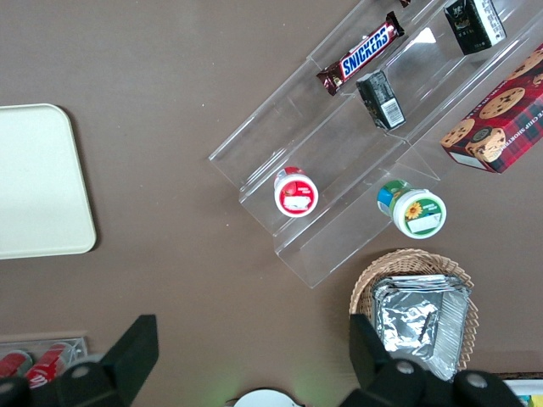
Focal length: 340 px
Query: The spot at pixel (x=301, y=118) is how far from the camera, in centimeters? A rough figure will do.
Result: Maybe 55 cm.
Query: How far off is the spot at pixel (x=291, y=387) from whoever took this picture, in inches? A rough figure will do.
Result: Close to 27 in.
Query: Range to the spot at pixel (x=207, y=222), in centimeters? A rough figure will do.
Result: Maybe 59 cm.
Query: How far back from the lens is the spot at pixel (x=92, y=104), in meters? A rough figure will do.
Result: Maybe 0.53 m.
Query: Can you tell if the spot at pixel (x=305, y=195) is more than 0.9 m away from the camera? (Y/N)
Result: N
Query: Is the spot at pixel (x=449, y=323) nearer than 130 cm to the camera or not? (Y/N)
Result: Y
